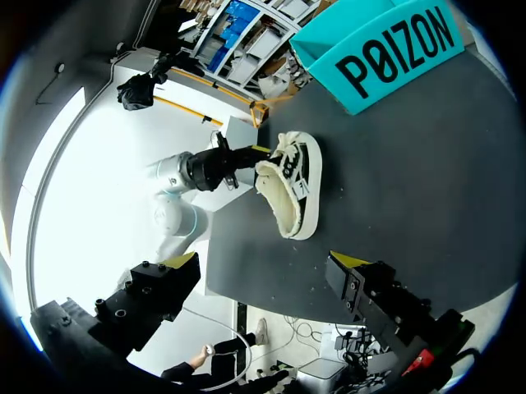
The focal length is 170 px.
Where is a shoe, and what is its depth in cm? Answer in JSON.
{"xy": [292, 193], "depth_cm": 32.0}
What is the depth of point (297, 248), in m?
0.359
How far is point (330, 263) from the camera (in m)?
0.103
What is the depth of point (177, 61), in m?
1.388
